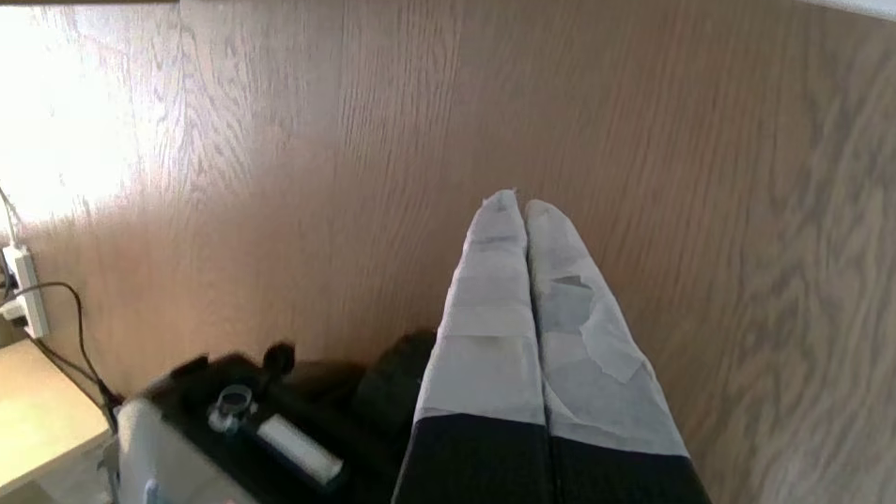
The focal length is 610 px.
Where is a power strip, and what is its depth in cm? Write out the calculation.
Location: (16, 254)
Opposite edges: (14, 245), (41, 337)
Size in the image = √((41 - 14)² + (337 - 245)²) = 96 px
Physical size ≈ 22.0 cm
Depth = focal length × physical size / size in the image = 610 × 22.0 / 96 = 139.8 cm
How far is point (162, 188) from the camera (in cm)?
83.1
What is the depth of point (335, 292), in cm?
67.2
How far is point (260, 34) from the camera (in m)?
0.60
